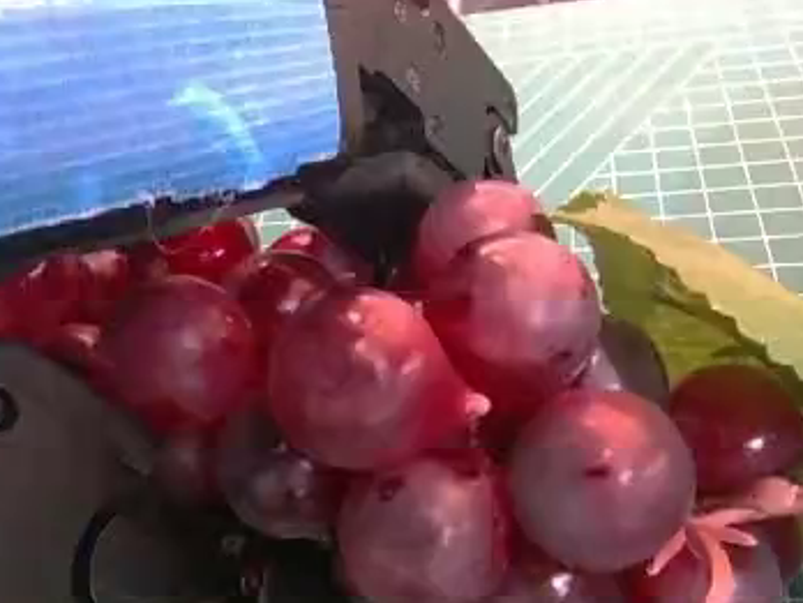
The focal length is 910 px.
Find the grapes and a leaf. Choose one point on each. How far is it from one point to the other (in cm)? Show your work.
Grapes: at (453, 493), depth ≈ 9.1 cm
Leaf: at (799, 377), depth ≈ 10.0 cm
Difference across the image ≈ 4.1 cm
Depth difference = 10.0 - 9.1 = 0.9 cm
Straight-line distance = √(difference across the image² + depth difference²) = √(4.1² + 0.9²) = 4.2 cm
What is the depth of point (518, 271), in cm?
9.5
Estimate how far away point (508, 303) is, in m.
0.094
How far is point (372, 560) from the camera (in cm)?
9.2
